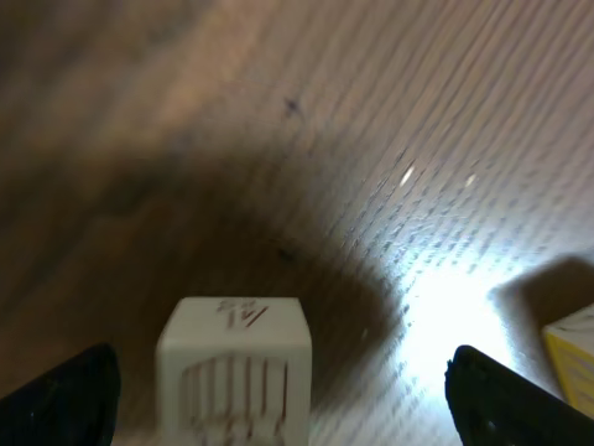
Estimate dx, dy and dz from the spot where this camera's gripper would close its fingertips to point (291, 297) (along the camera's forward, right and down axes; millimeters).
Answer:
(15, 3, -14)

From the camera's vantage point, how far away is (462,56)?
10.8 centimetres

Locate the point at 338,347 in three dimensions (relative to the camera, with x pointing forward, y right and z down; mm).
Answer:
(113, 11, 35)

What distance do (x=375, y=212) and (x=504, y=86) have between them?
1.93 inches

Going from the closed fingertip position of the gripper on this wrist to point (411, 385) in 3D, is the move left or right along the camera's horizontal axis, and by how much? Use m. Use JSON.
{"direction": "right", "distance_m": 0.037}

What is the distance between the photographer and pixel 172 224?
105 millimetres

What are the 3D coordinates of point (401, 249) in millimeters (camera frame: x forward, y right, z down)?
(112, 29, 7)

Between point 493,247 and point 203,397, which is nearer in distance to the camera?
point 203,397

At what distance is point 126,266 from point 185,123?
0.041m

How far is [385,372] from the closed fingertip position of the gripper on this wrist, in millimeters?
37

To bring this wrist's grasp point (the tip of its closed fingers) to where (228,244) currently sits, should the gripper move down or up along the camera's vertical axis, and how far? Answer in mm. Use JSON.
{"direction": "up", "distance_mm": 28}

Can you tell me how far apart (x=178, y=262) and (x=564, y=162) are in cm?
11.1

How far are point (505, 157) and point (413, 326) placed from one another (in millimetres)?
53

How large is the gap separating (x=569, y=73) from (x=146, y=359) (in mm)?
140

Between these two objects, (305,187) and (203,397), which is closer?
(203,397)

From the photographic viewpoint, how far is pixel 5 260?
10.1cm

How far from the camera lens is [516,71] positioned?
0.362ft

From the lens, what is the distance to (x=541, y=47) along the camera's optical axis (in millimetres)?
111

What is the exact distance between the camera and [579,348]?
0.105 m

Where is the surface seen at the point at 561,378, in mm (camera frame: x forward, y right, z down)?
(118, 77, 45)

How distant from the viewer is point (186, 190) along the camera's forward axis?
0.341ft

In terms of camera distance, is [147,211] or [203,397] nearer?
[203,397]

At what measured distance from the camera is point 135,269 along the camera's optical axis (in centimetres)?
10.5

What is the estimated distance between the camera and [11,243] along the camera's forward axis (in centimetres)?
10.0

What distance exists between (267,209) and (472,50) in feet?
0.227
